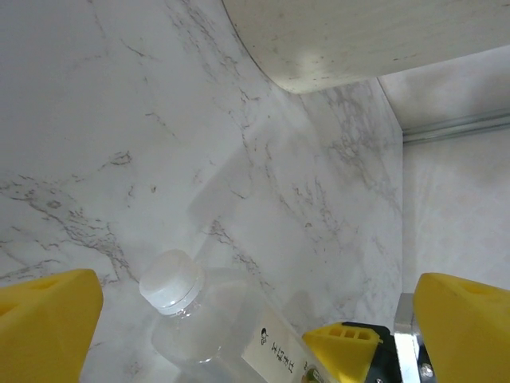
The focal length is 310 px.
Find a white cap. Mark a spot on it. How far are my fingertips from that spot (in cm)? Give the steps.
Where the fingertips would meet: at (257, 287), depth ≈ 9.5 cm
White cap: at (172, 282), depth ≈ 15.2 cm
Forward = object depth − fingertip depth = 15.2 − 9.5 = 5.7 cm
Right of the fingertips ≈ -4.1 cm
Down from the fingertips ≈ 1.6 cm
Distance = √(forward² + right² + down²) = √(5.7² + (-4.1)² + 1.6²) = 7.2 cm
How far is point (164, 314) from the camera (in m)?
0.160
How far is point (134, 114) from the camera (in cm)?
19.0
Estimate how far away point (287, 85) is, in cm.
32.4
